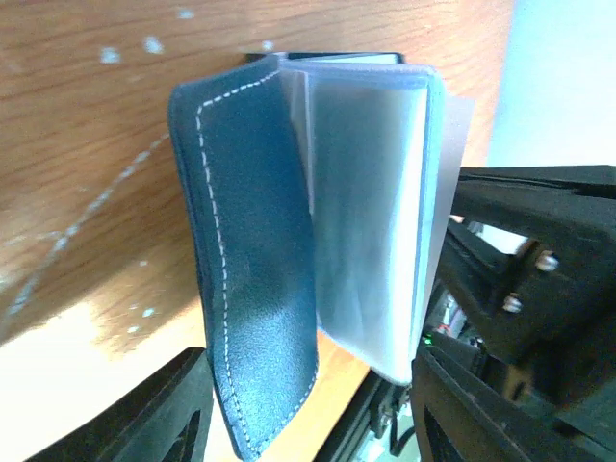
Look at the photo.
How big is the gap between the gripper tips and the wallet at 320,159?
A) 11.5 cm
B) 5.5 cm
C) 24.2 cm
B) 5.5 cm
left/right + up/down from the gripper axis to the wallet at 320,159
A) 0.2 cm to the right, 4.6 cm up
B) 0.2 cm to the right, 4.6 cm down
A) 0.2 cm to the right, 4.6 cm up
